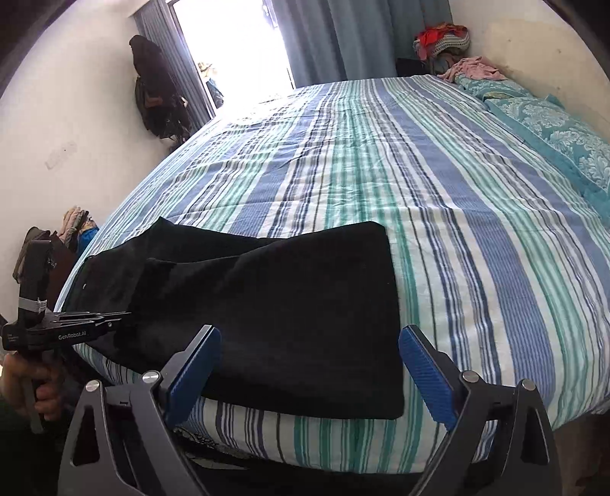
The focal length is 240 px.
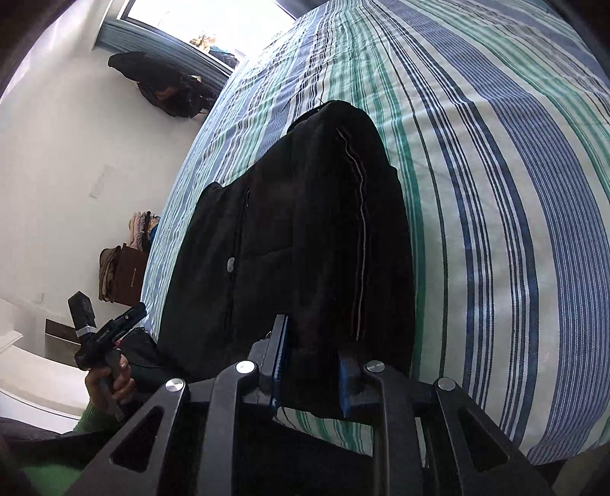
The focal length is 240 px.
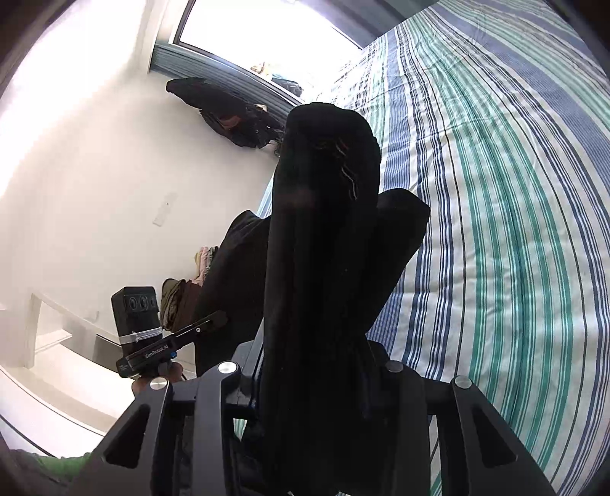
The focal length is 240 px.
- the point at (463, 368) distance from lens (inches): 6.0
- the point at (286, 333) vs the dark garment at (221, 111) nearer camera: point at (286, 333)
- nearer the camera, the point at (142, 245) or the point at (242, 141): point at (142, 245)
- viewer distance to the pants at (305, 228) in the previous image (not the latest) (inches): 4.4
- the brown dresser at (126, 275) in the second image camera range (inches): 48.9
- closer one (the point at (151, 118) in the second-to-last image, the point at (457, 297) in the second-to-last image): point at (457, 297) in the second-to-last image
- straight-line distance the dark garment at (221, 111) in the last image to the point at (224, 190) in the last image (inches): 33.6
